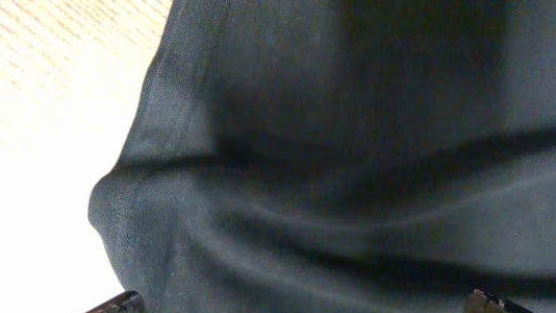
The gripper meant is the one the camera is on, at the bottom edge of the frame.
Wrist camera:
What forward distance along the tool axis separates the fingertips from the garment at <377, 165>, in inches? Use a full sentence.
The along-axis distance from the fingertips to the garment at <377, 165> works out to 3.9 inches.
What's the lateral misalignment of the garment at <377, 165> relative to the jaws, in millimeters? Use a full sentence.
Compared with the fingertips, the garment at <377, 165> sits off to the side by 39 millimeters right.
